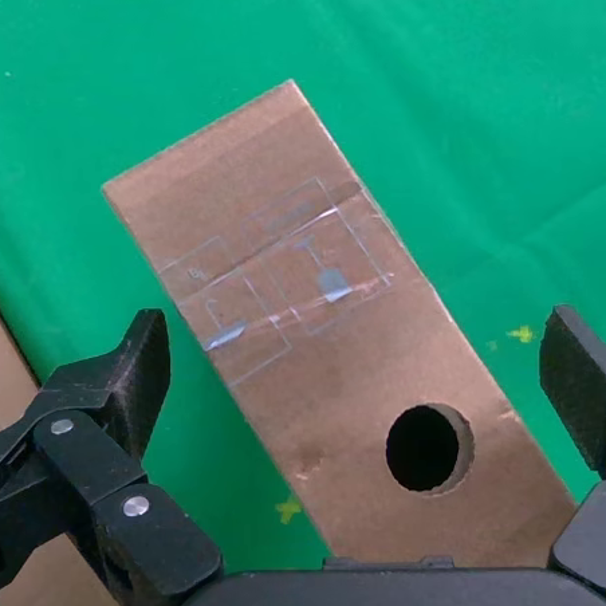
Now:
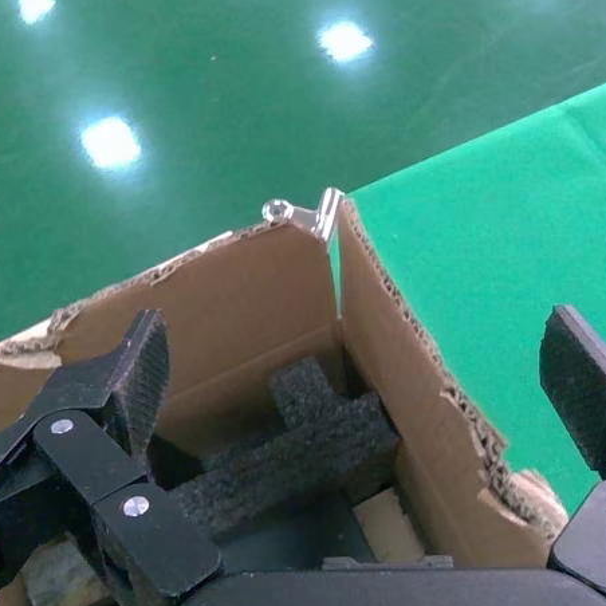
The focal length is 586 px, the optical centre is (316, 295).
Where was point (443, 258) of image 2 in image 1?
[71, 98]
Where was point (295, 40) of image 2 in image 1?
out of view
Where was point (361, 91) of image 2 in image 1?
out of view
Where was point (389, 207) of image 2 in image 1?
out of view
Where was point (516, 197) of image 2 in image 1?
[169, 7]
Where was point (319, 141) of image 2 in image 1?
out of view
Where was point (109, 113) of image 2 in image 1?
out of view
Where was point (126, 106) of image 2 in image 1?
out of view
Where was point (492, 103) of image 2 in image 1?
out of view
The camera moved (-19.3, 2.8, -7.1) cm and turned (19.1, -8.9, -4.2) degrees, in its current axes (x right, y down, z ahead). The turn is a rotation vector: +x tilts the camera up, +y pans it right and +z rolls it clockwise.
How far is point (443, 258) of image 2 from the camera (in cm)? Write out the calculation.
In image 1: (71, 98)
Lens distortion: small
Corrected for the turn = (71, 98) rotated by (-19.1, 8.9, 4.2) degrees = (189, 292)
Disparity in x = 189 - 443 = -254 px
Pixels from centre = 189 - 316 = -127 px
Depth = (focal length × move right - pixels from centre × move ahead) / disparity = (586 × (-19.3) - (-127) × (-7.1)) / (-254) = (-11309.8 - 901.7) / (-254) = -12211.5 / (-254) = 48.1 cm
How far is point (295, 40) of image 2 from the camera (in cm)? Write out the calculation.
In image 1: out of view, so can't triangulate
Depth ≈ 57.8 cm
